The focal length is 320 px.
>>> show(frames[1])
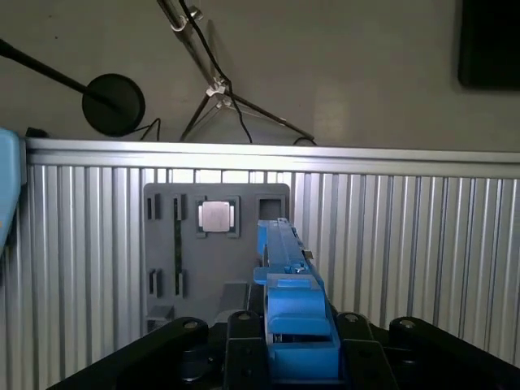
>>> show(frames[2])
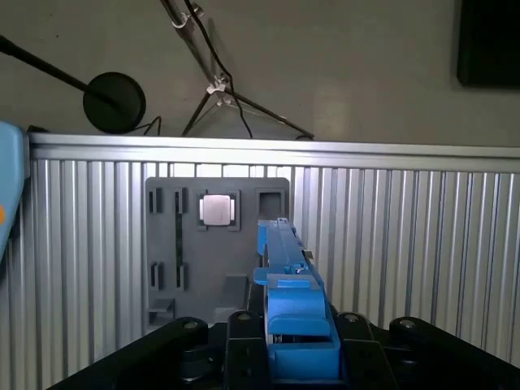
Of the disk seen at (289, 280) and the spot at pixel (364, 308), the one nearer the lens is the disk seen at (289, 280).
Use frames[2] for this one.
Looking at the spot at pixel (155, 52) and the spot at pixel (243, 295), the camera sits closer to the spot at pixel (243, 295).
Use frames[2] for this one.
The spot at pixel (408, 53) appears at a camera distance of 1252 millimetres.
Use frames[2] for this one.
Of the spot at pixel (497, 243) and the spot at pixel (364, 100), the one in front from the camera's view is the spot at pixel (497, 243).
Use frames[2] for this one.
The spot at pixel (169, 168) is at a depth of 469 millimetres.
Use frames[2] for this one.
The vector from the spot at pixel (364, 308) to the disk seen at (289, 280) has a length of 405 millimetres.
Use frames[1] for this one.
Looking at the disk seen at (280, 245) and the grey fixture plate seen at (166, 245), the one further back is the grey fixture plate.
